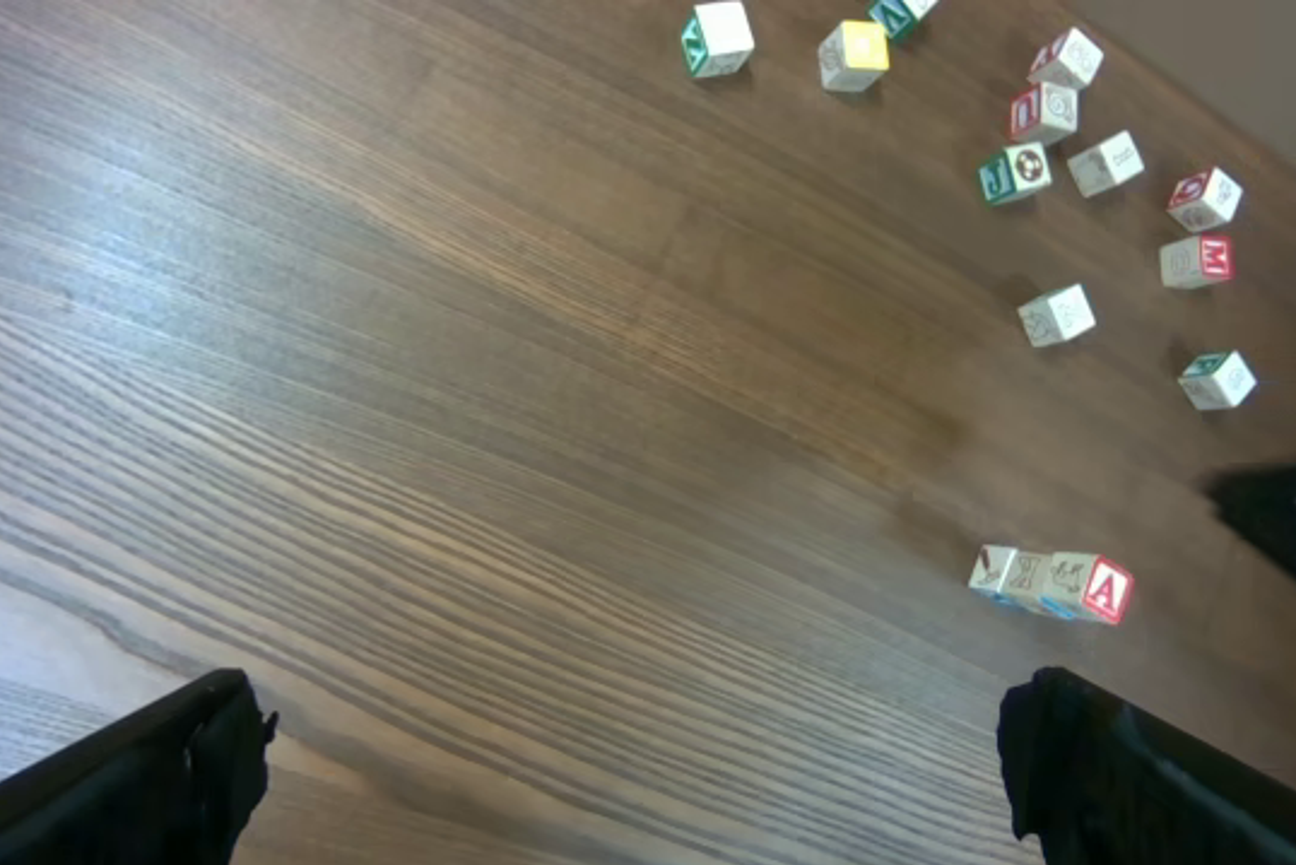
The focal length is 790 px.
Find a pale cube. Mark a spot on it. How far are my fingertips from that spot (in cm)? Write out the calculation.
Where the fingertips would meet: at (636, 712), depth ≈ 9.5 cm
Pale cube: at (1208, 196), depth ≈ 55.7 cm
Ahead = object depth - fingertip depth = 55.7 - 9.5 = 46.2 cm
Right of the fingertips ≈ 40.7 cm
Down from the fingertips ≈ -20.6 cm
Straight-line distance = √(ahead² + right² + down²) = √(46.2² + 40.7² + (-20.6)²) = 64.9 cm
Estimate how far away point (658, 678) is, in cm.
44.3
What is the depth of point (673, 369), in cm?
46.0
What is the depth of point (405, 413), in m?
0.415
